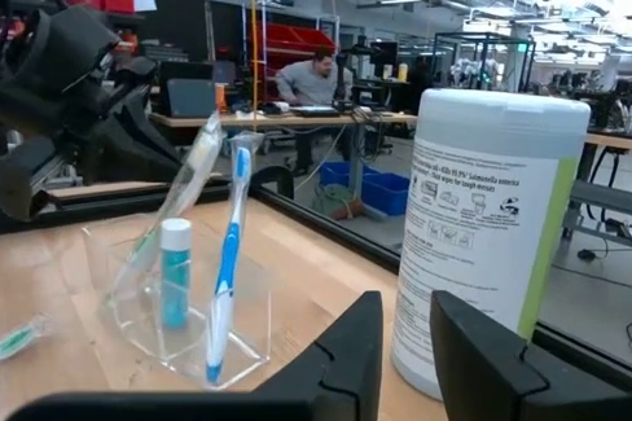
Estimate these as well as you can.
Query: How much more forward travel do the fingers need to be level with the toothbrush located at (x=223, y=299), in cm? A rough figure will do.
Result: 13 centimeters.
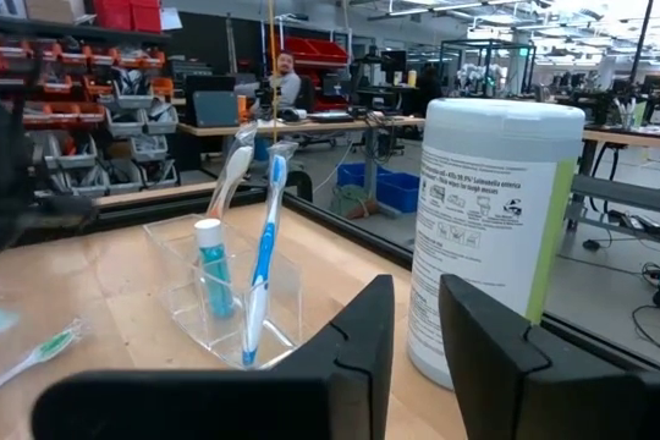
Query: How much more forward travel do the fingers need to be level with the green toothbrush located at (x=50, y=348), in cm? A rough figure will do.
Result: 16 centimeters.
